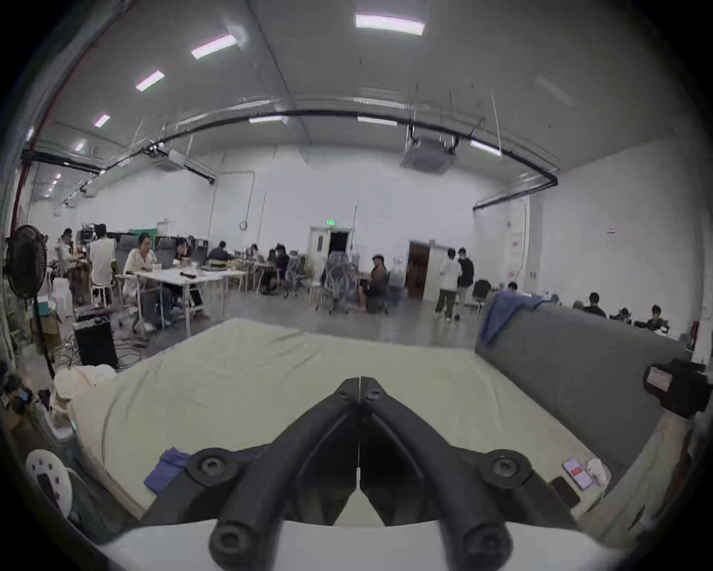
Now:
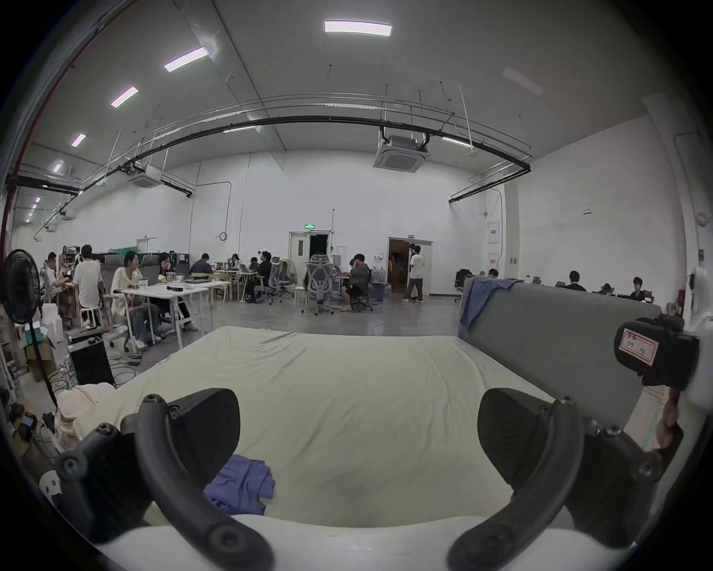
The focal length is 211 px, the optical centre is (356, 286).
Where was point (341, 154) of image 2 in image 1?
[368, 153]
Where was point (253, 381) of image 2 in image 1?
[258, 382]
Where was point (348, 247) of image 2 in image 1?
[368, 246]
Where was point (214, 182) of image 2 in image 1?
[237, 171]
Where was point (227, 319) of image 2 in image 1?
[240, 309]
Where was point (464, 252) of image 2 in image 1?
[484, 262]
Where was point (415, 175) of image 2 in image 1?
[441, 178]
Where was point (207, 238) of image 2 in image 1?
[227, 226]
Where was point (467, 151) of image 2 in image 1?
[495, 158]
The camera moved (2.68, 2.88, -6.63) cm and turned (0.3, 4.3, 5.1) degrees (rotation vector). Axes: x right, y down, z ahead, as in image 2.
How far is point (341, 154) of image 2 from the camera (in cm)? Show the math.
Same point in image 1: (368, 153)
Lens distortion: too large to triangulate
Depth by eye ~ 698.7 cm
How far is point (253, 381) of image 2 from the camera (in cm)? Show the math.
Same point in image 1: (258, 382)
Lens distortion: too large to triangulate
Depth by eye ~ 83.8 cm
